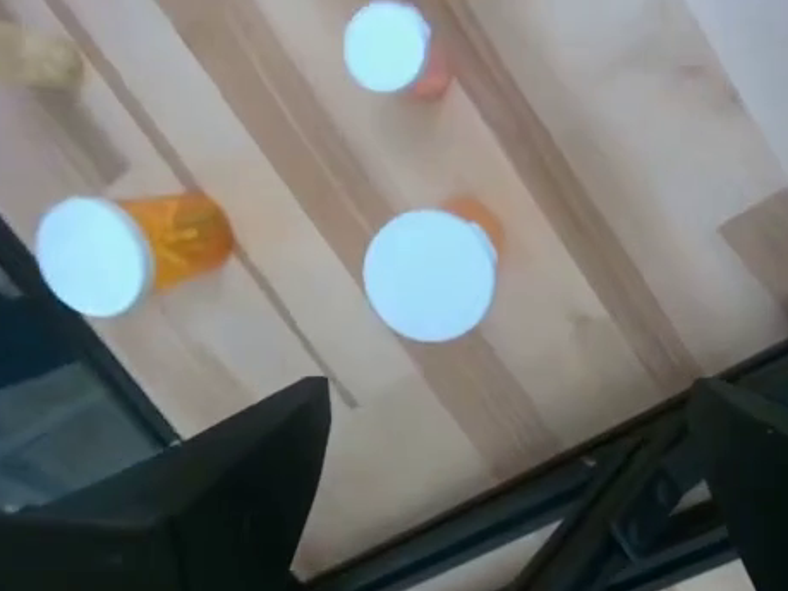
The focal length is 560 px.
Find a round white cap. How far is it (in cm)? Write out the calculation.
Location: (388, 30)
Endpoints: (346, 40), (425, 53)
Apparent size = √((425 - 346)² + (53 - 40)²) = 80 px
Actual size ≈ 2.5 cm
Depth = focal length · actual size / apparent size = 560 · 2.5 / 80 = 17.5 cm
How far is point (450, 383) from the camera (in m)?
0.267
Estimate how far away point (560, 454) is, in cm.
26.5
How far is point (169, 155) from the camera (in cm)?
25.9
